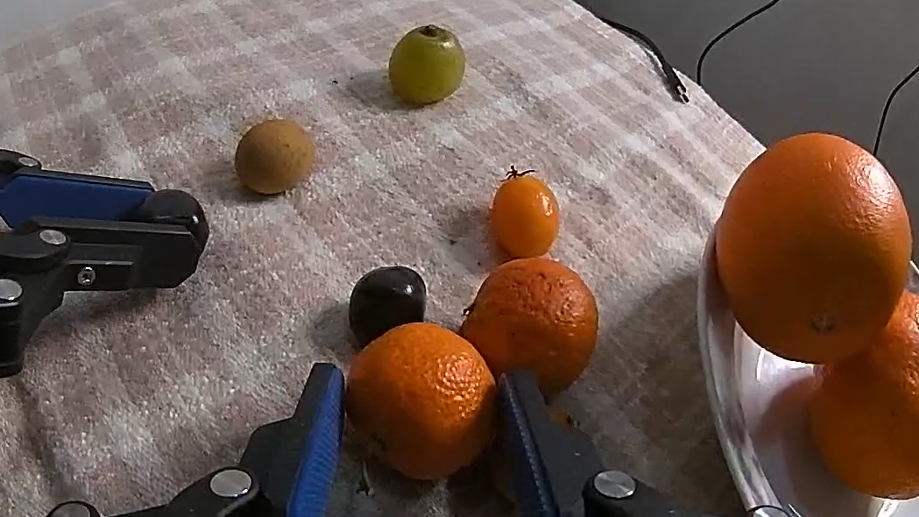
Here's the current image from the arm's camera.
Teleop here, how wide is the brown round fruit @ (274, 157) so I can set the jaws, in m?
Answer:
About 0.029m
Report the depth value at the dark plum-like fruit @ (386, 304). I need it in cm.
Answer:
About 14.7cm
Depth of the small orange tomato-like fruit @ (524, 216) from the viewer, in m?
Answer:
About 0.177m
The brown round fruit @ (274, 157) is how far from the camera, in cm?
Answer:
About 17.7cm
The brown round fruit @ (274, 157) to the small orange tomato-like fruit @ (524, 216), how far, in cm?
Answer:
About 8.6cm
